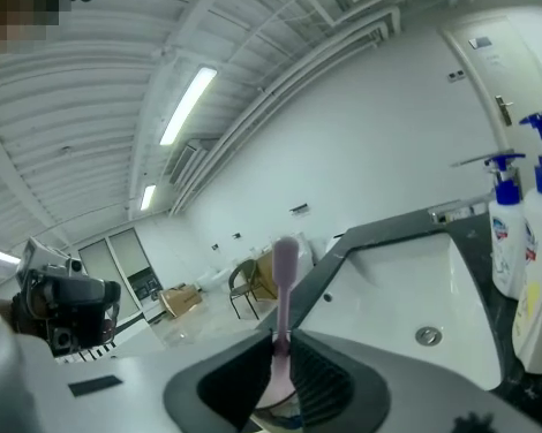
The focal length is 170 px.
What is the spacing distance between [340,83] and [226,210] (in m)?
2.967

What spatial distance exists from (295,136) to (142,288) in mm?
4805

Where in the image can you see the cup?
(271, 418)

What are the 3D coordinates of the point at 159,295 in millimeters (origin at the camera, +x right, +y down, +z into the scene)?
(-2428, 1620, 3174)

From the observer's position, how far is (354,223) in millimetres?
2203

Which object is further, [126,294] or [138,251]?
[138,251]

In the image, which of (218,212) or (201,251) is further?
(201,251)

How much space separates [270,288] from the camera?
7.560 feet

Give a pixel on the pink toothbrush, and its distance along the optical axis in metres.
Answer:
(286,276), 0.097 metres

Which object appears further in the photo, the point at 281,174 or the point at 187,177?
the point at 187,177

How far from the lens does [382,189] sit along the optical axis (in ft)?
6.188

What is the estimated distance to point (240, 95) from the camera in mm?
2273

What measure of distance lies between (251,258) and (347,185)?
1.639 m

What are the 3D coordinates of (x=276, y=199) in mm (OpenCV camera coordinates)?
(84, -277, 2879)

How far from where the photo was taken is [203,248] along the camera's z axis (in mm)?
4744

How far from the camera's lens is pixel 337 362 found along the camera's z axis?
0.055m

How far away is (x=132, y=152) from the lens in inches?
87.68

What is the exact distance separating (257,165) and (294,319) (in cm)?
285.0

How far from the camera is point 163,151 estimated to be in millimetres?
2644
